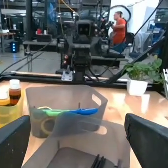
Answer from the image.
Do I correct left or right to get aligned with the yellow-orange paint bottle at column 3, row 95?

left

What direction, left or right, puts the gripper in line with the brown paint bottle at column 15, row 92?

left

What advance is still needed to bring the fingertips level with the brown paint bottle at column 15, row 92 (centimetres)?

32.3 cm

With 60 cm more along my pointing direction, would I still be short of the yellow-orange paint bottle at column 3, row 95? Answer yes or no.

no

